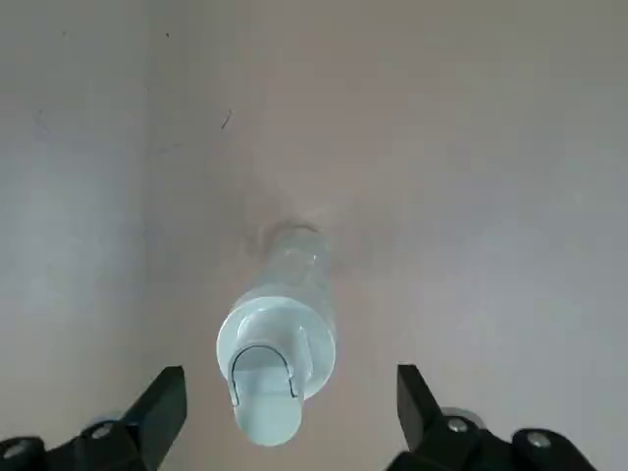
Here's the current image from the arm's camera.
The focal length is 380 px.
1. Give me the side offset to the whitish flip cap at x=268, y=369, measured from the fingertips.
left 0.011 meters
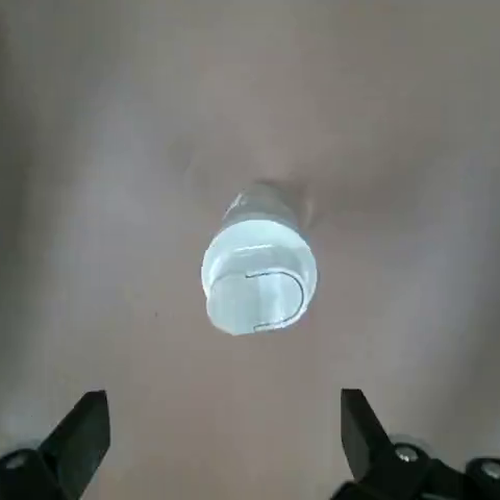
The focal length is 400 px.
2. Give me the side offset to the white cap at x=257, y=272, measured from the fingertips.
right 0.012 meters
